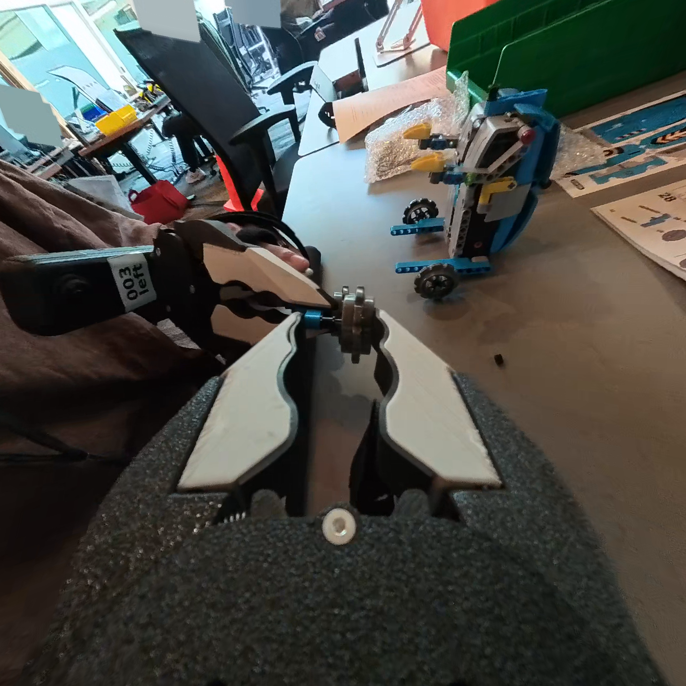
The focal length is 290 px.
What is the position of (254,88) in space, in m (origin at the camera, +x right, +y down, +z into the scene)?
(-1.426, -4.099, 4.641)

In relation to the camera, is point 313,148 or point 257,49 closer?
point 313,148

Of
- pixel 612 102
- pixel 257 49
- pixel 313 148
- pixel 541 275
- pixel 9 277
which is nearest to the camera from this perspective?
pixel 9 277

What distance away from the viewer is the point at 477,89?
396 mm

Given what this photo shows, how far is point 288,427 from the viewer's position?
0.247ft

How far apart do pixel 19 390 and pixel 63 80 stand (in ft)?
19.168

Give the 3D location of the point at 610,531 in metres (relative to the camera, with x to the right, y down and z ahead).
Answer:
(0.141, 0.100, 0.152)

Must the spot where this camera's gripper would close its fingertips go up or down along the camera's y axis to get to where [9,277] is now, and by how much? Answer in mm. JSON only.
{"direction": "up", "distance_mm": 19}

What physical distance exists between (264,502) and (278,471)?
1.1 centimetres

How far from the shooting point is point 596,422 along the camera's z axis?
0.182 meters

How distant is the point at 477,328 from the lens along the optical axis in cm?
24.8

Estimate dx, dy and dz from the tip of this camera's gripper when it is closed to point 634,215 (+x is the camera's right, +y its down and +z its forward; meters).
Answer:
(0.260, -0.098, 0.104)

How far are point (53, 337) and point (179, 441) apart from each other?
28.3 centimetres

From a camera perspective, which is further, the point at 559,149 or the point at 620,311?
the point at 559,149

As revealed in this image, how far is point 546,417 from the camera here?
0.632 feet

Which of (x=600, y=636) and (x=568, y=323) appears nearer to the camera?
(x=600, y=636)

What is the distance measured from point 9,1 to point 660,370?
7358mm

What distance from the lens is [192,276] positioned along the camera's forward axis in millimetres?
205

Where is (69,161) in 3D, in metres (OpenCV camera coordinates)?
(-2.822, -1.877, 2.974)

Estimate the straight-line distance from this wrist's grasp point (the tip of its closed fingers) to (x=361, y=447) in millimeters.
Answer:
117

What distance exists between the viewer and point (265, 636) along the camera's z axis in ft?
0.131

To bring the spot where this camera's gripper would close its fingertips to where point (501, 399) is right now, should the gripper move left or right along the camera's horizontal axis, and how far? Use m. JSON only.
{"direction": "right", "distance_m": 0.116}

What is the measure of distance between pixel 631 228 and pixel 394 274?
20.7 cm

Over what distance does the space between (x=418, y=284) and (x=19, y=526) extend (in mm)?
351

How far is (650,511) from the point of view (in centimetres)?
15.2

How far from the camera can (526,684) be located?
36 mm

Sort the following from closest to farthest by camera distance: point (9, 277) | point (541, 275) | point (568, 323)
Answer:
point (9, 277) → point (568, 323) → point (541, 275)
